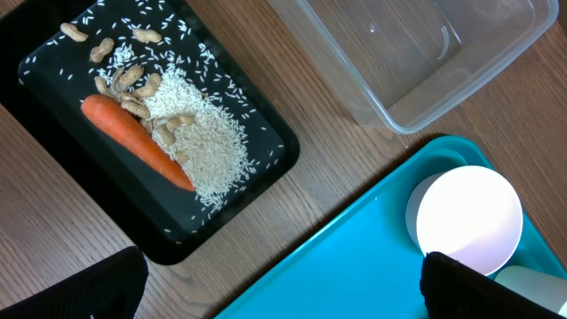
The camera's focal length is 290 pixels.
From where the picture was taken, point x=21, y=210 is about 11.9 inches away.
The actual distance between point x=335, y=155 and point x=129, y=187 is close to 9.0 inches.
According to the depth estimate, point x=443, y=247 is 13.1 inches from the camera.
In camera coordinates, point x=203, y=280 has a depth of 12.8 inches.
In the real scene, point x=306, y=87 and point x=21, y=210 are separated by 13.0 inches, point to point.
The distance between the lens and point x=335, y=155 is 13.1 inches.
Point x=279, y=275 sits 12.9 inches from the camera.
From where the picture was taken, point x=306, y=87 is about 12.8 inches away.
